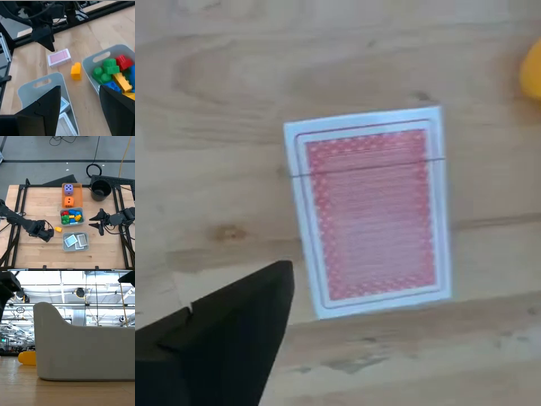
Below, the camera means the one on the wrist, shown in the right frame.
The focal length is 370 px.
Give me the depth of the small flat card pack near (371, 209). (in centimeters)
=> 18.5 cm
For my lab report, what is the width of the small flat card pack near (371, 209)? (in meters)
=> 0.075 m
